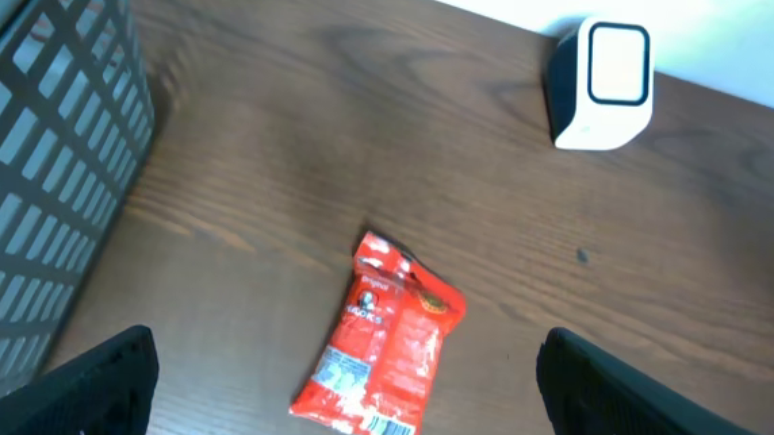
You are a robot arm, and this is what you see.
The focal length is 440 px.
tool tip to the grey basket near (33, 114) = 0.192 m
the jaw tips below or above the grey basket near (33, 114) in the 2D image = below
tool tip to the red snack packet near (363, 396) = 0.294 m
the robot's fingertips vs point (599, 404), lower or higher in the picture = higher
